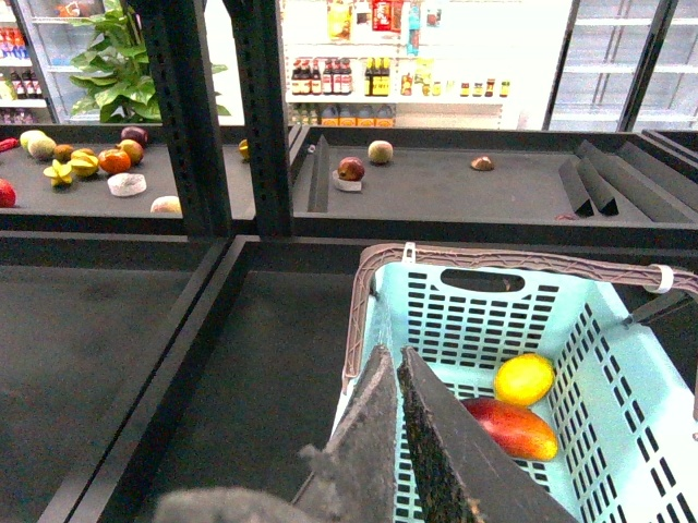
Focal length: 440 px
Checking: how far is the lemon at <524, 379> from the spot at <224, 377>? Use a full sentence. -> Measured point to point, the lemon at <524, 379> and the spot at <224, 377> are 16.6 inches apart.
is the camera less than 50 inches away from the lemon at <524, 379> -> Yes
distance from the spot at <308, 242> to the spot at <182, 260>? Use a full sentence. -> The distance separating the spot at <308, 242> and the spot at <182, 260> is roughly 10.1 inches.
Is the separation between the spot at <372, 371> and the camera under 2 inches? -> No
